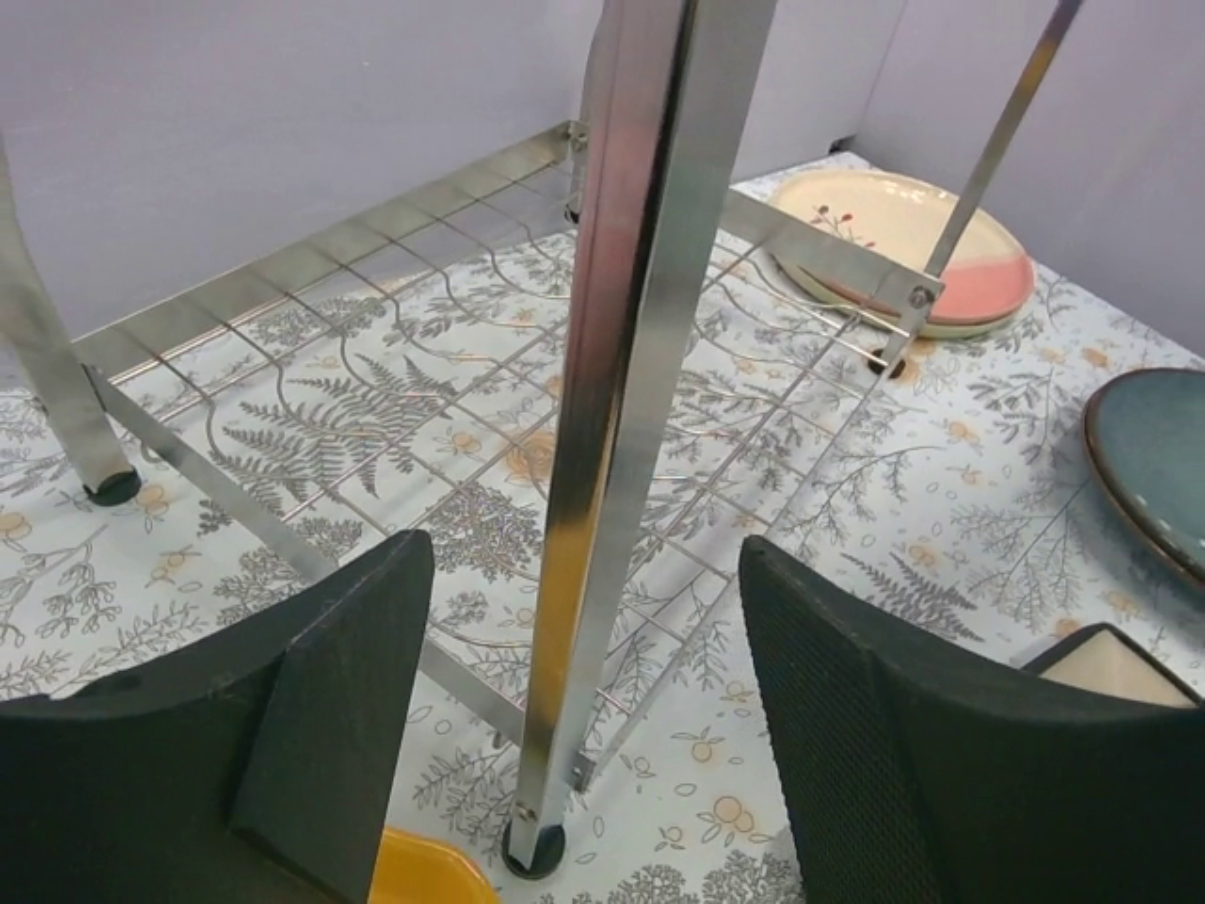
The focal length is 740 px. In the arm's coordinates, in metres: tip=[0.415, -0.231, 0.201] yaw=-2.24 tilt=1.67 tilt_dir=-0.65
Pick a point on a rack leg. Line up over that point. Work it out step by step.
Rack leg: at (674, 66)
Spot straight below the gripper: (520, 838)
Offset right in the image ~ -0.003 m
Offset up in the image ~ -0.017 m, after correcting for the viewing angle (in raw pixels, the point is above the landing spot)
Image right, in the arm's axes = (cos(yaw), sin(yaw)) = (cos(-2.24), sin(-2.24)) = (-0.620, -0.784)
Image up, in the arm's axes = (-sin(yaw), cos(yaw)) = (0.784, -0.620)
Move = offset right * image right + offset up * image up = -0.003 * (-0.620, -0.784) + (-0.017) * (0.784, -0.620) = (-0.011, 0.013) m
Goal = tip + move = (0.415, -0.231) + (-0.011, 0.013) = (0.404, -0.218) m
Length of the move = sqrt((-0.011)**2 + 0.013**2) = 0.017 m
Lined up before the move (within 0.02 m)? 0.017 < 0.02, so yes
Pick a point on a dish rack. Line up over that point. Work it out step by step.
Dish rack: at (287, 381)
Spot straight below the gripper: (520, 838)
Offset right in the image ~ -0.150 m
Offset up in the image ~ 0.235 m
Image right, in the arm's axes = (cos(yaw), sin(yaw)) = (cos(-2.24), sin(-2.24)) = (-0.620, -0.784)
Image up, in the arm's axes = (-sin(yaw), cos(yaw)) = (0.784, -0.620)
Move = offset right * image right + offset up * image up = -0.150 * (-0.620, -0.784) + 0.235 * (0.784, -0.620) = (0.277, -0.028) m
Goal = tip + move = (0.415, -0.231) + (0.277, -0.028) = (0.692, -0.259) m
Length of the move = sqrt(0.277**2 + (-0.028)**2) = 0.278 m
Lined up before the move (within 0.02 m)? 0.278 >= 0.02, so no
